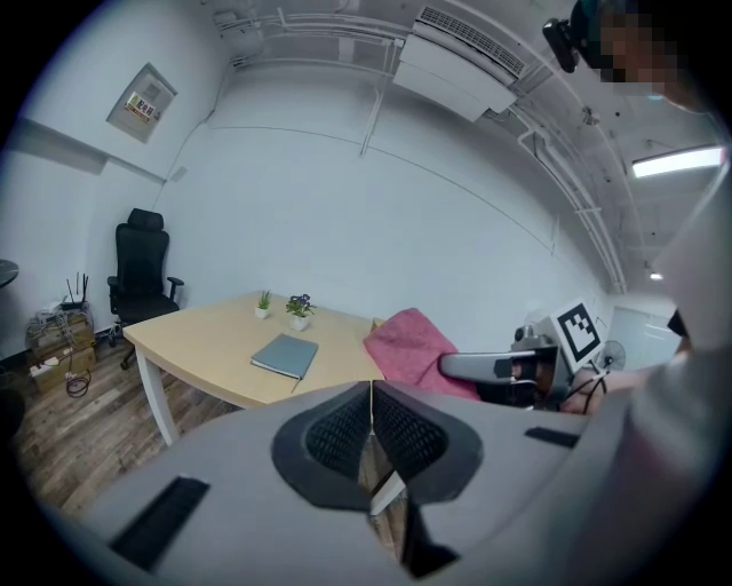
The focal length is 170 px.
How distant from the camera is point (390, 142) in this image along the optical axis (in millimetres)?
1257

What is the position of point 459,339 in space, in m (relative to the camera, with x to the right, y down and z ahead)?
(0.897, 0.462, 1.511)

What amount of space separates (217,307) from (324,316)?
602 mm

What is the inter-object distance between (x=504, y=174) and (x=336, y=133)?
6.017 ft

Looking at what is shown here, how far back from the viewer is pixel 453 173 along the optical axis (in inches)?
52.88

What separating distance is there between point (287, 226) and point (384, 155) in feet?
3.388

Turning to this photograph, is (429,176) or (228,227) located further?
(429,176)

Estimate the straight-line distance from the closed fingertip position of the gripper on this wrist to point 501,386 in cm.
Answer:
16.4

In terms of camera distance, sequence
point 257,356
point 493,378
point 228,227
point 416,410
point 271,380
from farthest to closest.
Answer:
point 228,227, point 257,356, point 271,380, point 493,378, point 416,410

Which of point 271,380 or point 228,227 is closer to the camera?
point 271,380

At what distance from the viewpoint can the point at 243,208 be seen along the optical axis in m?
1.195

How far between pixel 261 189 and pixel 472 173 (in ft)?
6.505

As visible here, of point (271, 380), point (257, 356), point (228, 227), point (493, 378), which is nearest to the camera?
point (493, 378)

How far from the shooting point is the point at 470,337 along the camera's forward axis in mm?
1525

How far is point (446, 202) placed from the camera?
4.481ft

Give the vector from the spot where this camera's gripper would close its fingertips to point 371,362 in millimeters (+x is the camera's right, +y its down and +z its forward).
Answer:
(12, 220, 525)

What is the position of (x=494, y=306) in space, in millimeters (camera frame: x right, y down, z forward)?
(1317, 151, 1525)

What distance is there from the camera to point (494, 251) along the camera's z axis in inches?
57.73

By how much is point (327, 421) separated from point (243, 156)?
201.6 cm

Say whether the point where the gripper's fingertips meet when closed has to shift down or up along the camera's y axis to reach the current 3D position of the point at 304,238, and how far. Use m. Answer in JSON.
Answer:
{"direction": "up", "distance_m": 0.469}

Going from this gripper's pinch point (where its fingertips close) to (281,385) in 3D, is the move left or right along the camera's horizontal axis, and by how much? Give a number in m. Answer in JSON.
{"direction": "left", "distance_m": 0.213}

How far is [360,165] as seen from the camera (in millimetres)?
1259

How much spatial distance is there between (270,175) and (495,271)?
2275 millimetres

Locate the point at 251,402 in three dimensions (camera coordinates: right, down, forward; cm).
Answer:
(-24.3, 23.5, 28.8)

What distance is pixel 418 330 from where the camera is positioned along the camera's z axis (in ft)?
0.649

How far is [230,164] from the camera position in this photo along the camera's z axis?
44.37 inches

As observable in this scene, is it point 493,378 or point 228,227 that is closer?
point 493,378
